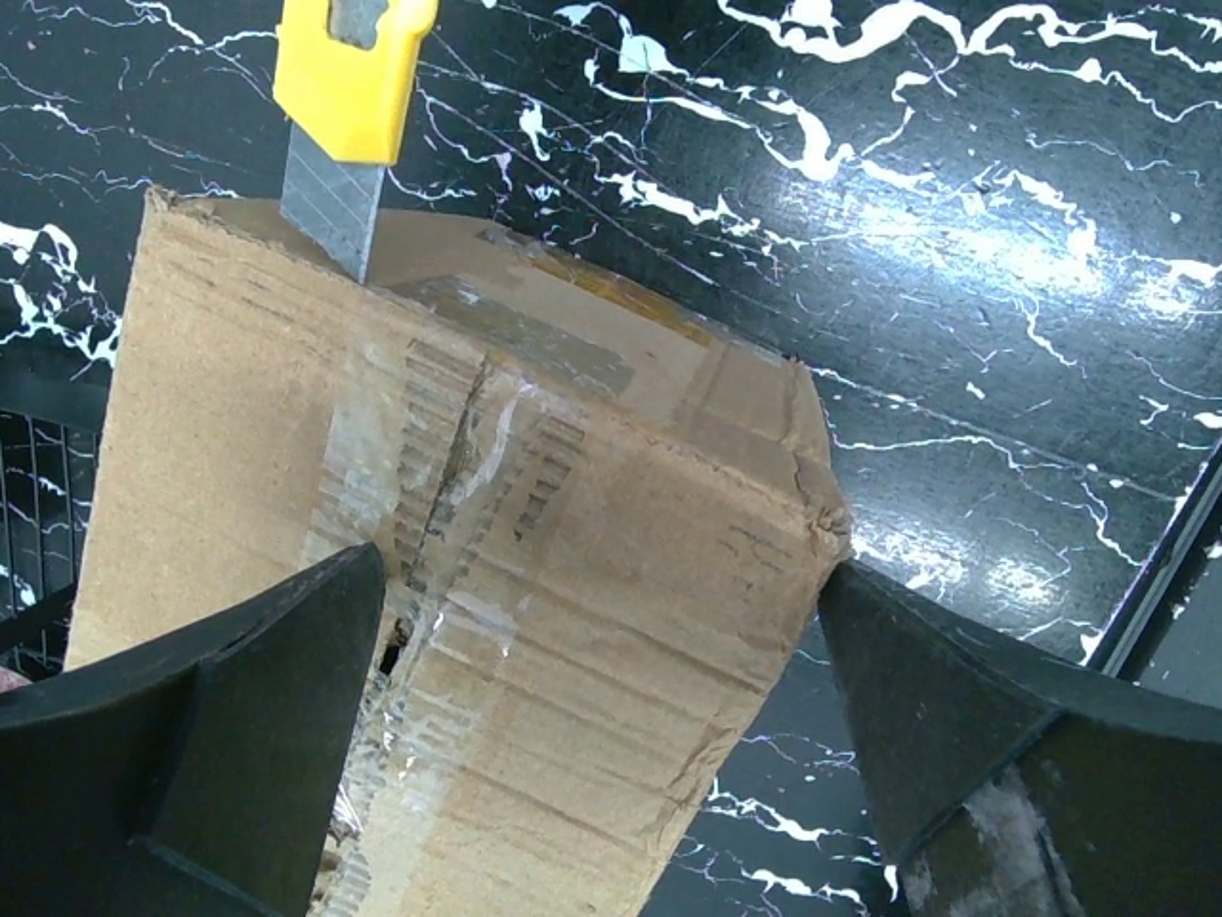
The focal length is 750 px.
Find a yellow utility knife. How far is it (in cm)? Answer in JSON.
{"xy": [346, 65], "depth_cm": 12.2}
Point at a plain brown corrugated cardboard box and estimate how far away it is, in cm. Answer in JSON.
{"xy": [587, 478], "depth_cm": 13.1}
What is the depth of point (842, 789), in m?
0.349
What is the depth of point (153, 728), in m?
0.076
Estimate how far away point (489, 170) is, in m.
0.300
